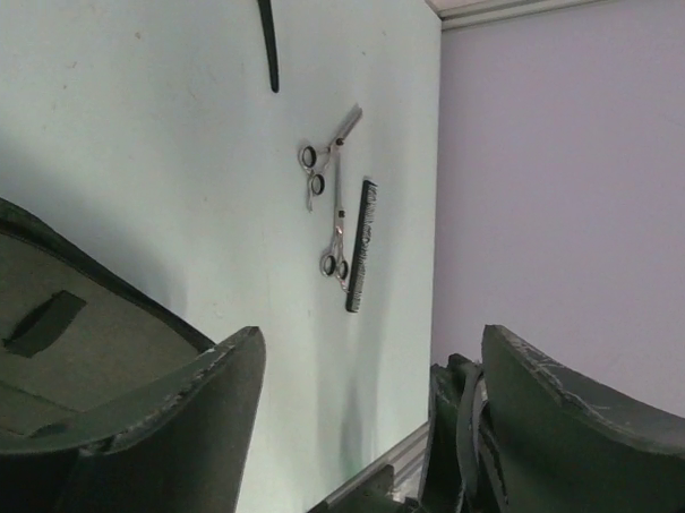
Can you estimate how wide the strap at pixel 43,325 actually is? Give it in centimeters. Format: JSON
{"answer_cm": 2.1}
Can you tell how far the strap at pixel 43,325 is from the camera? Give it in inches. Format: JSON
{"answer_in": 10.8}
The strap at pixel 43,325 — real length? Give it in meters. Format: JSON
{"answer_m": 0.047}
